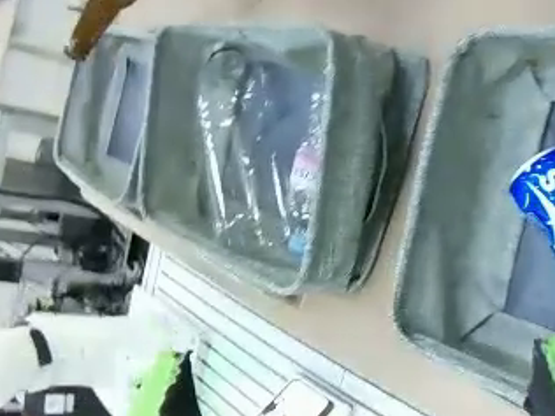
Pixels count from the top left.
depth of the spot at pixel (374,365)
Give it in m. 0.534 m
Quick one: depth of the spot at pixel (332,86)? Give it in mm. 461 mm
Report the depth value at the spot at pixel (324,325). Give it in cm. 58.6 cm
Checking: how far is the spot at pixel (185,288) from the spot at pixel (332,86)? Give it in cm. 65.0 cm
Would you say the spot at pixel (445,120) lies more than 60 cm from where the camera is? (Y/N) N
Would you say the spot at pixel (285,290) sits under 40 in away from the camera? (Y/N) Y
